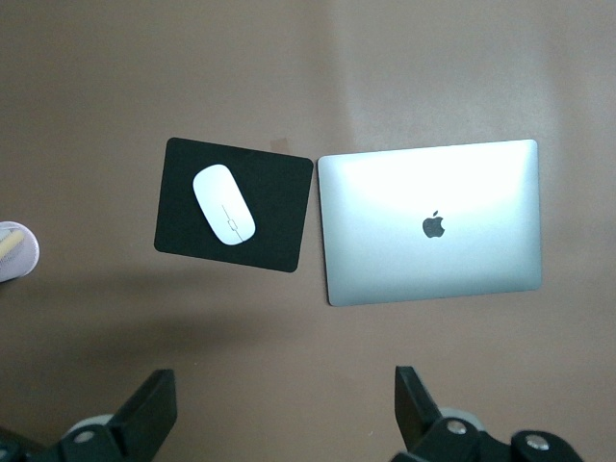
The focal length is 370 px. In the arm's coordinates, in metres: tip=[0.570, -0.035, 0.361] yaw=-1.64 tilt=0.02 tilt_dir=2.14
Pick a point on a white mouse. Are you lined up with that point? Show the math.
White mouse: at (223, 206)
Where the gripper would land: (308, 253)
Offset right in the picture ≈ -0.112 m
Offset up in the picture ≈ 0.068 m
Picture right, in the arm's axes = (cos(yaw), sin(yaw)) = (cos(-1.64), sin(-1.64)) = (-0.069, -0.998)
Picture up, in the arm's axes = (-sin(yaw), cos(yaw)) = (0.998, -0.069)
Move = offset right · picture right + offset up · picture up = -0.112 · (-0.069, -0.998) + 0.068 · (0.998, -0.069) = (0.076, 0.107) m
New position = tip + move = (0.570, -0.035) + (0.076, 0.107) = (0.646, 0.072) m
Length of the move = √(0.076² + 0.107²) = 0.131 m
Lined up (within 0.02 m)? 0.131 ≥ 0.02, so no
